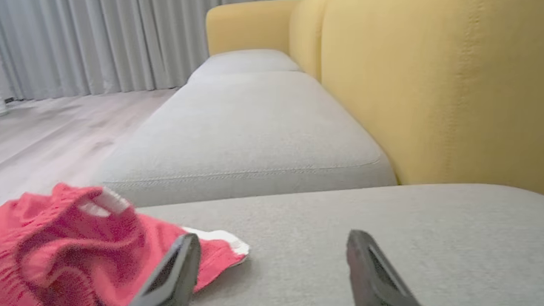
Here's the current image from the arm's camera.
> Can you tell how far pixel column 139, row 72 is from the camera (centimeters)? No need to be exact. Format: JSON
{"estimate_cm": 364}
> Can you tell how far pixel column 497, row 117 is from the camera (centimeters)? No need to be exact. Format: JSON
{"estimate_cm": 53}
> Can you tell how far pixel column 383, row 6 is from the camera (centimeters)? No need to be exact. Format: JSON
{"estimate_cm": 80}
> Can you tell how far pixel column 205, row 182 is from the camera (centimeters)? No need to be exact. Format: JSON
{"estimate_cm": 61}
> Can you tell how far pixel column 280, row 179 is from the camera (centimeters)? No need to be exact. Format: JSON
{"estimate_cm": 61}
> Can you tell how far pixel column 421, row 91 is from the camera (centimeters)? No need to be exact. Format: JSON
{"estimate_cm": 61}
